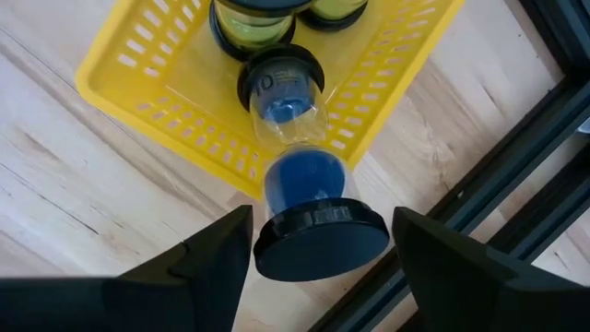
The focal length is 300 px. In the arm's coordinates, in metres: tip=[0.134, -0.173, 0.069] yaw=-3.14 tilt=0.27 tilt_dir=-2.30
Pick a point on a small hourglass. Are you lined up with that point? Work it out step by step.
Small hourglass: at (293, 138)
Going straight down, the gripper lands at: (324, 218)
Gap right in the picture ≈ -0.008 m
Gap up in the picture ≈ 0.027 m
Picture right, in the arm's axes = (cos(yaw), sin(yaw)) = (cos(-3.14), sin(-3.14)) = (-1.000, -0.002)
Picture up, in the arm's axes = (-sin(yaw), cos(yaw)) = (0.002, -1.000)
Move = gap right * picture right + gap up * picture up = -0.008 * (-1.000, -0.002) + 0.027 * (0.002, -1.000) = (0.008, -0.027) m
New position = tip + move = (0.134, -0.173) + (0.008, -0.027) = (0.142, -0.200) m
Length of the move = sqrt(0.008^2 + (-0.027)^2) = 0.028 m
Lined up (within 0.02 m)? 0.028 >= 0.02, so no
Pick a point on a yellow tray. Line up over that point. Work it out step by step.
Yellow tray: at (157, 101)
Going straight down, the gripper lands at: (324, 218)
Gap right in the picture ≈ -0.068 m
Gap up in the picture ≈ 0.043 m
Picture right, in the arm's axes = (cos(yaw), sin(yaw)) = (cos(-3.14), sin(-3.14)) = (-1.000, -0.002)
Picture up, in the arm's axes = (-sin(yaw), cos(yaw)) = (0.002, -1.000)
Move = gap right * picture right + gap up * picture up = -0.068 * (-1.000, -0.002) + 0.043 * (0.002, -1.000) = (0.068, -0.043) m
New position = tip + move = (0.134, -0.173) + (0.068, -0.043) = (0.202, -0.216) m
Length of the move = sqrt(0.068^2 + (-0.043)^2) = 0.080 m
Lined up already (within 0.02 m)? 0.080 >= 0.02, so no
